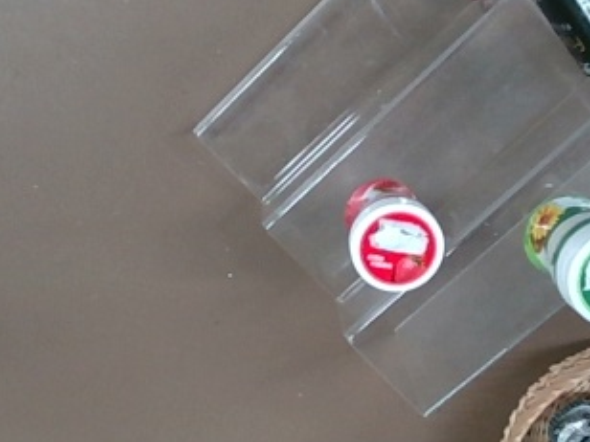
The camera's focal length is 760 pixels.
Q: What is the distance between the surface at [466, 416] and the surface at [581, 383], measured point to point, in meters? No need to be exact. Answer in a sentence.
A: Taking depth into account, the surface at [466, 416] and the surface at [581, 383] are 0.10 m apart.
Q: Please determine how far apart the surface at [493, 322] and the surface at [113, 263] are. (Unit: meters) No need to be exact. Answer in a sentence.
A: Measured point to point, the surface at [493, 322] and the surface at [113, 263] are 0.31 m apart.
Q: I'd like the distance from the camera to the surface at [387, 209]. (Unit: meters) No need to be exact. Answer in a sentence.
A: The camera sees the surface at [387, 209] at a depth of 0.39 m.
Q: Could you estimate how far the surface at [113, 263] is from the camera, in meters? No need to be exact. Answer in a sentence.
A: The surface at [113, 263] has a depth from the camera of 0.62 m.
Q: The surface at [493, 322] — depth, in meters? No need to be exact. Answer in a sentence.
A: In this image, the depth of the surface at [493, 322] is roughly 0.59 m.
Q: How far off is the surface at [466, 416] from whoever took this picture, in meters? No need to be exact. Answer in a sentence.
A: The camera is separated from the surface at [466, 416] by 0.66 m.
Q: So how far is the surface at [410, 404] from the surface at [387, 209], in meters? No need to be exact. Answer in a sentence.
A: The Euclidean distance from the surface at [410, 404] to the surface at [387, 209] measures 0.31 m.
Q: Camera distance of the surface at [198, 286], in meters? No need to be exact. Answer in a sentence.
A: Relative to the camera, the surface at [198, 286] sits at a depth of 0.62 m.
